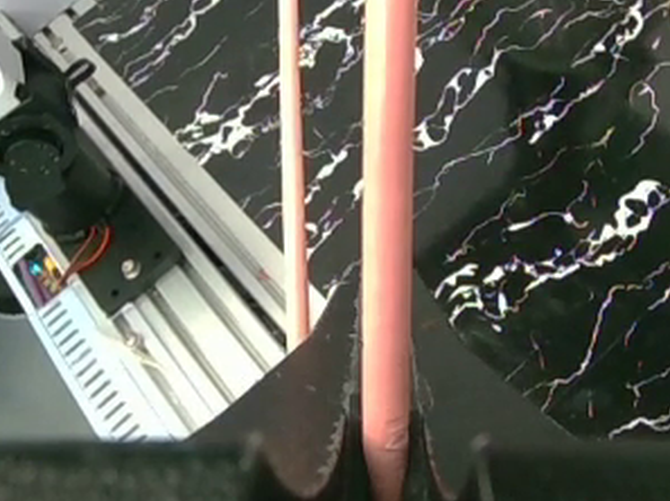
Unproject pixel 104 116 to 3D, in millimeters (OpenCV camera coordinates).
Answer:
(-197, -116, 765)

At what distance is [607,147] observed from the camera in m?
0.575

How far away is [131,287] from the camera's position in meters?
0.657

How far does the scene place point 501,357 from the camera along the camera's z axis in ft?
1.760

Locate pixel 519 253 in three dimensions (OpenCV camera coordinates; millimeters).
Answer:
(119, 2, 563)

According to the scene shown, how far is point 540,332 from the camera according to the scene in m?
0.534

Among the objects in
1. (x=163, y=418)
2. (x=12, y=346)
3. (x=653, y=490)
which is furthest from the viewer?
(x=12, y=346)

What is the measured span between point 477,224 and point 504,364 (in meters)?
0.099

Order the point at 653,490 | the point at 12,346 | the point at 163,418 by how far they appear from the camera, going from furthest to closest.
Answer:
the point at 12,346 → the point at 163,418 → the point at 653,490

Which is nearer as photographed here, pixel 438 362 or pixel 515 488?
pixel 515 488

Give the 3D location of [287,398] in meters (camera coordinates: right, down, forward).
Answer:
(-0.004, 0.014, 0.088)

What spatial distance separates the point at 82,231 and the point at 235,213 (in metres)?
0.123

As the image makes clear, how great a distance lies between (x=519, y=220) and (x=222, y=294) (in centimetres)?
21.4

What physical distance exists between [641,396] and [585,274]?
0.083 meters

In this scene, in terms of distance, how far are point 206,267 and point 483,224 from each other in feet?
0.671

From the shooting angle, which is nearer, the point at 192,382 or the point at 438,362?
the point at 438,362

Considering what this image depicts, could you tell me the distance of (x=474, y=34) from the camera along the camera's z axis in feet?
2.171

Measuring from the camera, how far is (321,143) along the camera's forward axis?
666 mm

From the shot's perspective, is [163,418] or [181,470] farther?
[163,418]

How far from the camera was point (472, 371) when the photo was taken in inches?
3.74

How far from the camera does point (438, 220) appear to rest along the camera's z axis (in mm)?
597

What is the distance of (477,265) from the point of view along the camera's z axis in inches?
22.47

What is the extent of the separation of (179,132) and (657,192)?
1.247 feet
